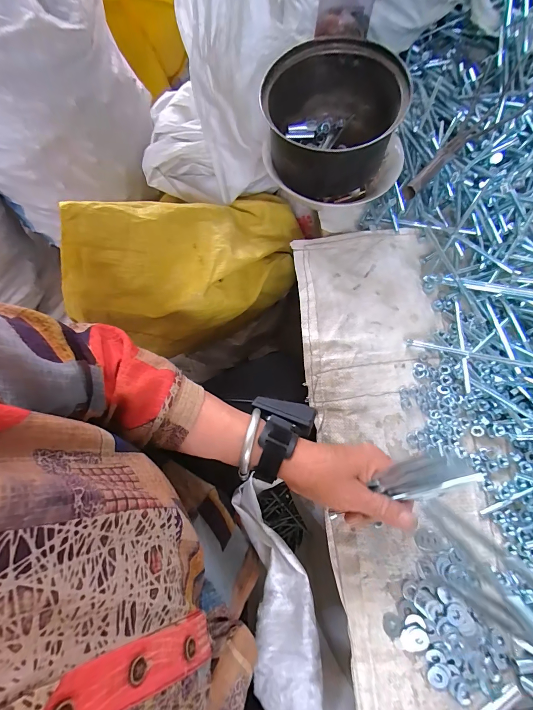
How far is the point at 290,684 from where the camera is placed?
348 millimetres

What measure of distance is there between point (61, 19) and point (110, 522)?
0.535 metres

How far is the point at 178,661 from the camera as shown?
20.9cm

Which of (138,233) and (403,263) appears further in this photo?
(403,263)

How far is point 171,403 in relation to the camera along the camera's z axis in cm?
30.1

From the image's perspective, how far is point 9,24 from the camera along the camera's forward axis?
0.331 metres

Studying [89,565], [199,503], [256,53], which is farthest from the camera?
[256,53]

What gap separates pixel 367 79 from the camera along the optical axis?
0.441m

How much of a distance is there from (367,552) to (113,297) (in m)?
0.429

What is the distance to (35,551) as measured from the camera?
17.0 centimetres

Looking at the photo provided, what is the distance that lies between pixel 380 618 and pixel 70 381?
37.1 centimetres

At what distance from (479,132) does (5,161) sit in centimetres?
66.3

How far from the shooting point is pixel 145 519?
0.750ft

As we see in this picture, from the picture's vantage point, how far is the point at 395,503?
291 mm

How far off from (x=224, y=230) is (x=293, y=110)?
0.223m

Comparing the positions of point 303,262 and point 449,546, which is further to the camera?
point 303,262

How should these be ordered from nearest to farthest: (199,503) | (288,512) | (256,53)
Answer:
1. (199,503)
2. (256,53)
3. (288,512)

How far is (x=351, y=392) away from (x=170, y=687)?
294 mm

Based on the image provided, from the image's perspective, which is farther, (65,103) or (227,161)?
(227,161)

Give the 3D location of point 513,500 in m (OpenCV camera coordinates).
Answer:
(0.272, 0.161, 0.348)

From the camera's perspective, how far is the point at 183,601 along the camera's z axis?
0.232 metres

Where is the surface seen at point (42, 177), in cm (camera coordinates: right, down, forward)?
(-30.1, -23.9, 42.5)

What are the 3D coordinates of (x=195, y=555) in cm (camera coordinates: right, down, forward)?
(-5.9, 16.8, 26.4)
